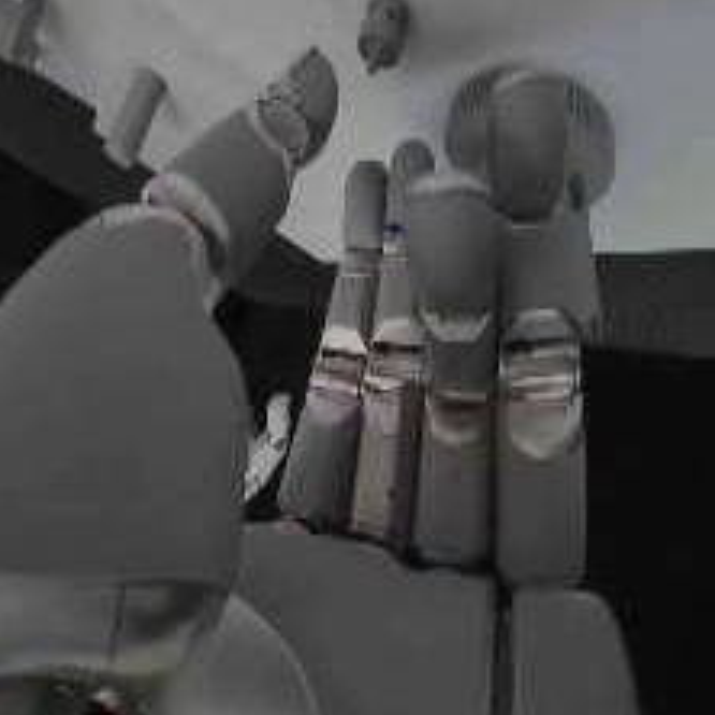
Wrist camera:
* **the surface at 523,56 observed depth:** 11.6 centimetres
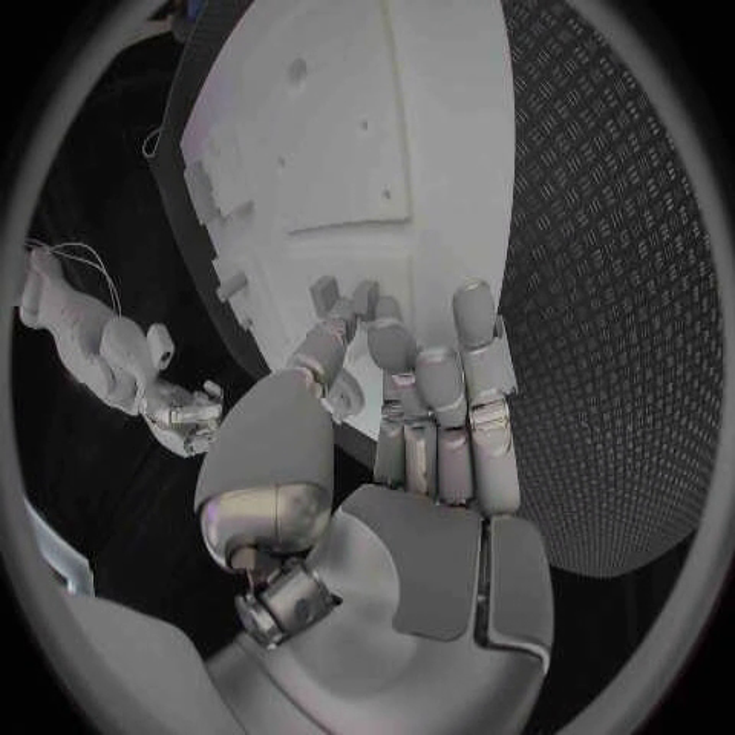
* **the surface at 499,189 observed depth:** 6.8 centimetres
